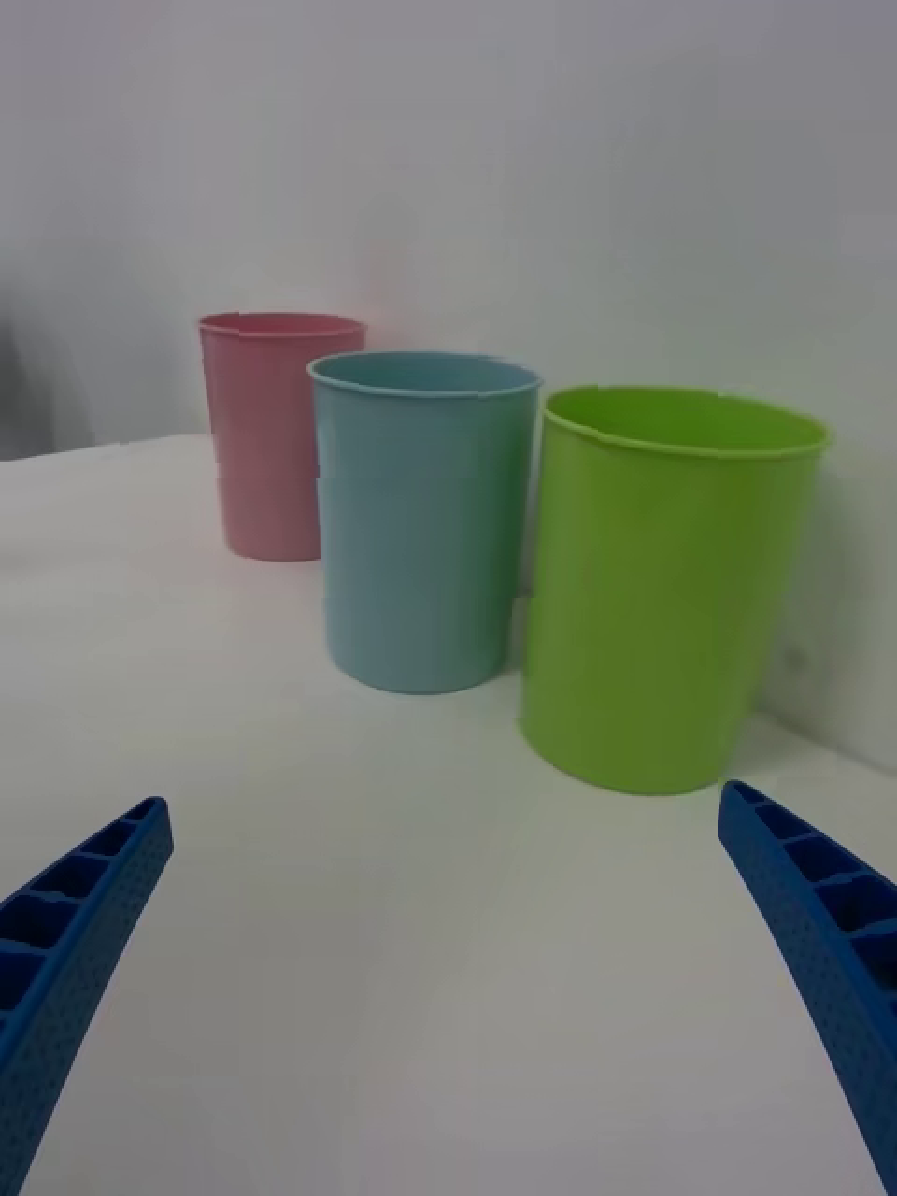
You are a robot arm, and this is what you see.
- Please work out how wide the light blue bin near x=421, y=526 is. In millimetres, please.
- Looks like 148 mm.
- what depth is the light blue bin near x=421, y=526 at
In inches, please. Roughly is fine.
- Somewhere near 19 in.
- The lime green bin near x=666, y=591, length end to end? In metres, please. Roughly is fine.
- close to 0.27 m
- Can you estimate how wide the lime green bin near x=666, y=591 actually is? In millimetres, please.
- Looks like 148 mm.
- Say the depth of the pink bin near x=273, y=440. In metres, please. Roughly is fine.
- Looks like 0.69 m.
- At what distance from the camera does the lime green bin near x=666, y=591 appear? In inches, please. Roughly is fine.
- I'd estimate 16 in.
